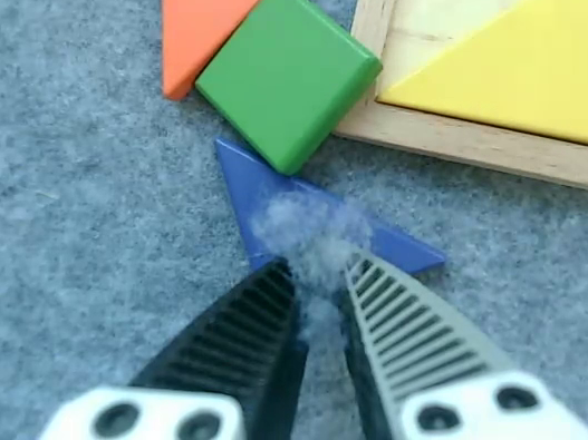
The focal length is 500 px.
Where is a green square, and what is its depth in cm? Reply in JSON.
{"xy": [290, 72], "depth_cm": 11.9}
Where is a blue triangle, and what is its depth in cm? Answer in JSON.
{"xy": [252, 181], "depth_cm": 12.4}
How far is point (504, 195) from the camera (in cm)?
13.0
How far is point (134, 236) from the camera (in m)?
0.131
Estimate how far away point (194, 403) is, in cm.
7.2
